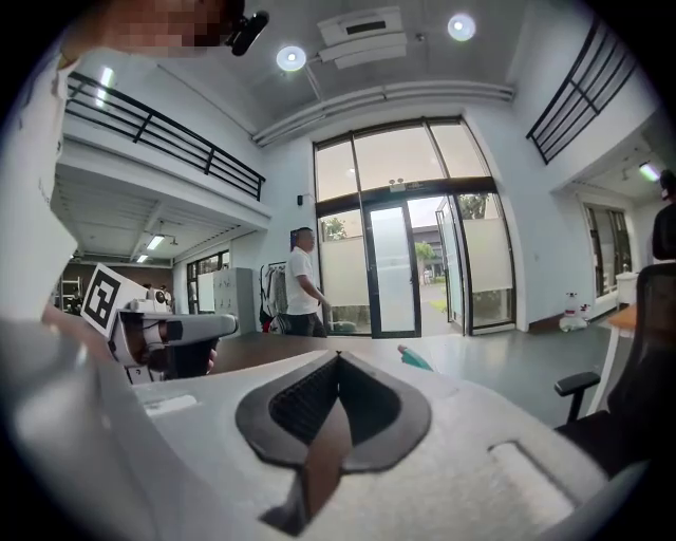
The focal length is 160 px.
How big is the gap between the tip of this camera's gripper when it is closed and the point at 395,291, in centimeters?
266.8

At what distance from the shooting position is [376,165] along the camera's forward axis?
273.1cm

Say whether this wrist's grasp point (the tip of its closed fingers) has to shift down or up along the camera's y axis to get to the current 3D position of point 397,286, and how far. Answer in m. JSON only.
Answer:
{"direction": "down", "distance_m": 0.185}

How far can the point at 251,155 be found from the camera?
2937 millimetres

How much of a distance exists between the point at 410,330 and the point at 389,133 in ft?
12.785

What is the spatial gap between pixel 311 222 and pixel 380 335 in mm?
2362

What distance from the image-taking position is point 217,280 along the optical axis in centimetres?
297.6

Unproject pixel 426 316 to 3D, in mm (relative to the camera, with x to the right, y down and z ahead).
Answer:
(1536, 774, 2583)

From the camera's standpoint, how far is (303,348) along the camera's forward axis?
0.780 meters

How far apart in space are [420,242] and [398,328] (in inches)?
61.05

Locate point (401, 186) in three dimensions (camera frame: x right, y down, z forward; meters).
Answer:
(1.085, -1.491, 2.480)

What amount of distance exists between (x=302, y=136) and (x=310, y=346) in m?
4.152

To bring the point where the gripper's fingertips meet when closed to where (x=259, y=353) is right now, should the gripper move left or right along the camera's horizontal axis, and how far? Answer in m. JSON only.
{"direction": "left", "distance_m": 0.391}

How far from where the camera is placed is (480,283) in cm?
210.4

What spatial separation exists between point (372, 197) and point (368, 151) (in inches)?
44.06

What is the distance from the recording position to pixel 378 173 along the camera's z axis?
271.5 cm

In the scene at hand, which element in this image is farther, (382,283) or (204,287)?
(204,287)

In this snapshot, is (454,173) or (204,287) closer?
(454,173)

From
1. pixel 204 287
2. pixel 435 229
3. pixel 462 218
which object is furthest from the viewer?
pixel 204 287

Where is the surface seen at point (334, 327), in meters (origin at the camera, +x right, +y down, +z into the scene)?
(-0.091, 1.023, 2.926)

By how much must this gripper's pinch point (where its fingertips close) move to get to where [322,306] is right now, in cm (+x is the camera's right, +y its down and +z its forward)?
(-30.1, 59.1, 285.1)

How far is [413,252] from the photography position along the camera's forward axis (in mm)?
2485

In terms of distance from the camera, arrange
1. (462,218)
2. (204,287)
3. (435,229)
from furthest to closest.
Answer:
(204,287) → (435,229) → (462,218)

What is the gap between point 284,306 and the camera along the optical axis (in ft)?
7.745

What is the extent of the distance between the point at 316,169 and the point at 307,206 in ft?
3.417

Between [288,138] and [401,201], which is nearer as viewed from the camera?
[401,201]

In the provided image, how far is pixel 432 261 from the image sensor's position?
2.680m
